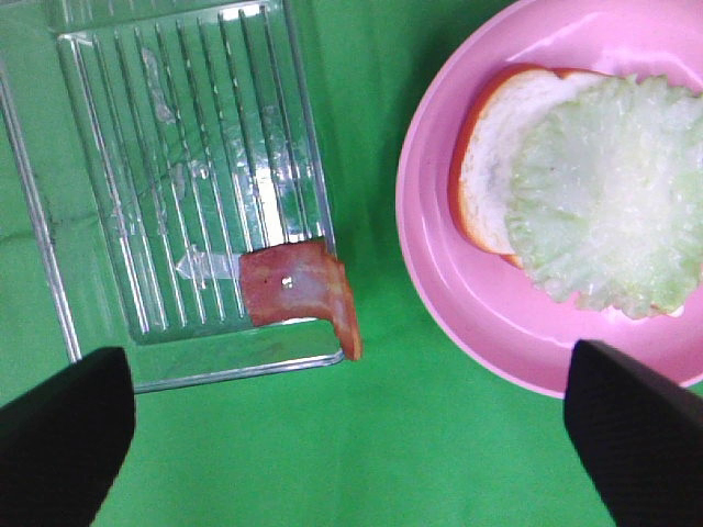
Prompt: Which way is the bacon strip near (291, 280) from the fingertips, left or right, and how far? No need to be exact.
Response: From here, 1 in left.

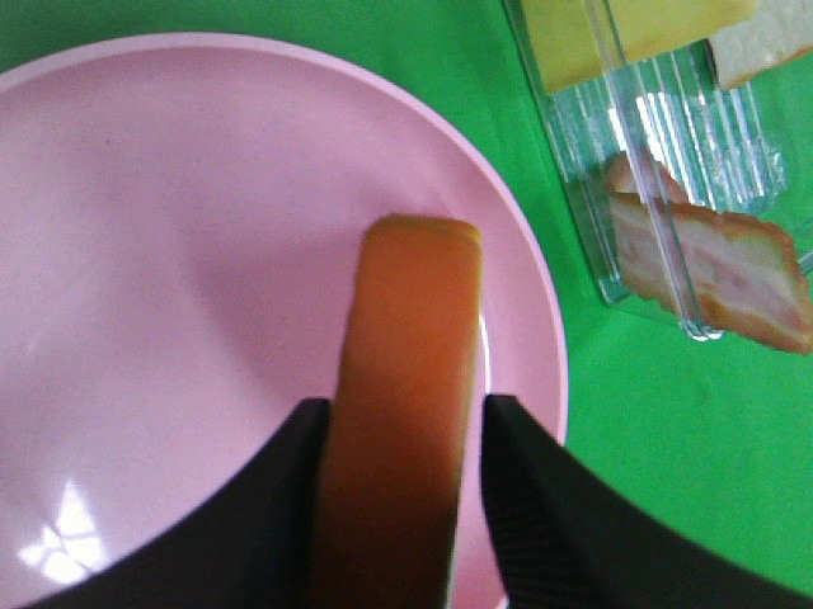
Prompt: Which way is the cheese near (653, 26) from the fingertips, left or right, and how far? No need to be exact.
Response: From here, 3 in right.

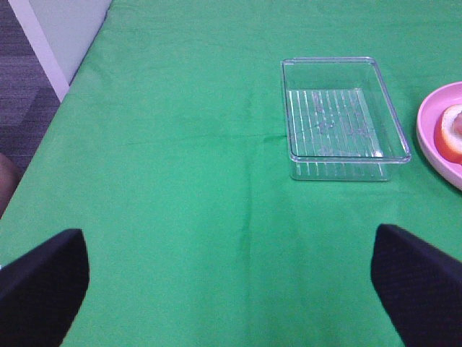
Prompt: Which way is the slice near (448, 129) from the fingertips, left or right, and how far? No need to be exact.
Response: From here, 11 in right.

